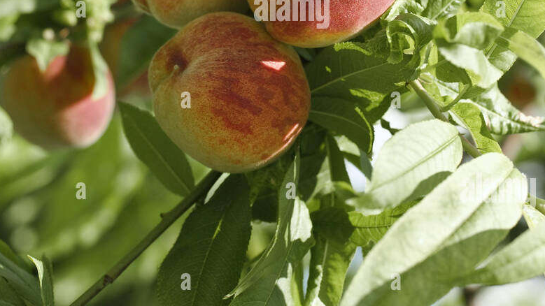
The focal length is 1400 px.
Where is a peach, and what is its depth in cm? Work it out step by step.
Location: (228, 92)
Edge pixels: (170, 40), (288, 144)
Size in the image = √((288 − 170)² + (144 − 40)²) = 157 px
Real size ≈ 6.8 cm
Depth = focal length × real size / size in the image = 1400 × 6.8 / 157 = 60.6 cm
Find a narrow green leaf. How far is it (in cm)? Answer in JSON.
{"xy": [206, 262], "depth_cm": 63.0}
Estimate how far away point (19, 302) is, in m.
0.626
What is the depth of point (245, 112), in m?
0.595
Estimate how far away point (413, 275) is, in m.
0.488
